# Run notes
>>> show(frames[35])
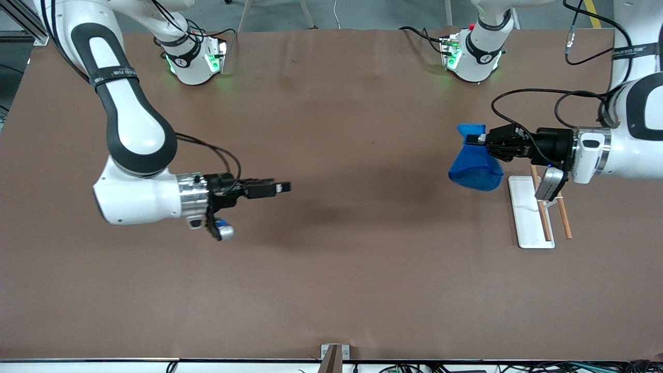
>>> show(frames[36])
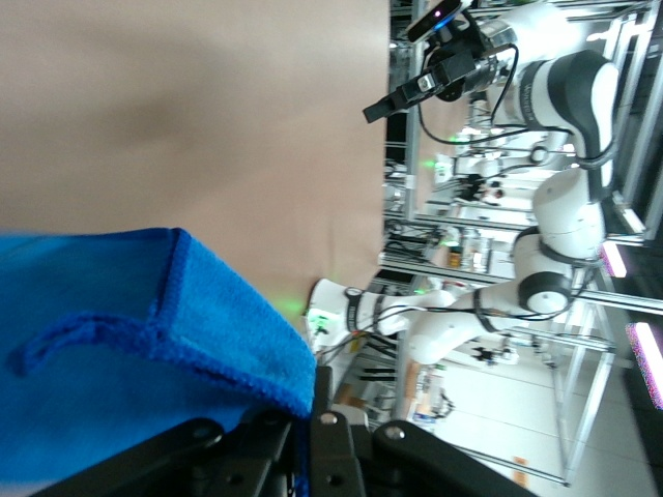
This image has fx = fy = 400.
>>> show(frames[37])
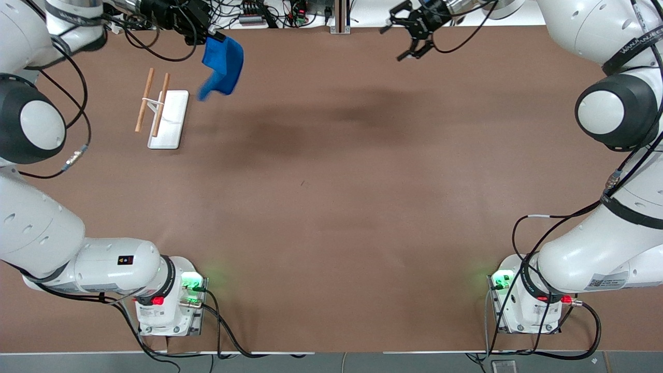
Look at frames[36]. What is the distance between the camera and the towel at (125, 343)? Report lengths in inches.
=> Estimated at 6.0 in.
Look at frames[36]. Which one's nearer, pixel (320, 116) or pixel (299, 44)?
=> Pixel (299, 44), it seems.
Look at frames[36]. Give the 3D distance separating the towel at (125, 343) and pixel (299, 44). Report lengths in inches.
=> Close to 35.8 in.
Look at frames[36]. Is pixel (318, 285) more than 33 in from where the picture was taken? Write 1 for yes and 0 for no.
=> 1
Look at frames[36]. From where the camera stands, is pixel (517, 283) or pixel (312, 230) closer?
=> That's pixel (517, 283).
